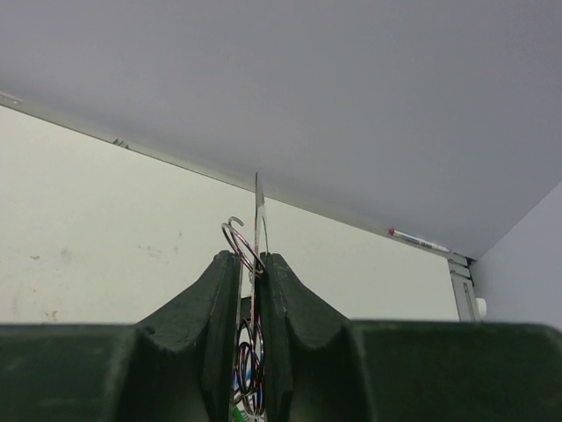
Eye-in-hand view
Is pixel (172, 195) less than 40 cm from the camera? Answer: No.
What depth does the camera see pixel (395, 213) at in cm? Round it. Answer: 76
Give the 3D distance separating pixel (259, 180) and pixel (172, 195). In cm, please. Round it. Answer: 18
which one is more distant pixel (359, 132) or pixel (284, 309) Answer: pixel (359, 132)
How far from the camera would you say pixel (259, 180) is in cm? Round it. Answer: 76
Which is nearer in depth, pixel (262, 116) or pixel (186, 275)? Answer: pixel (186, 275)
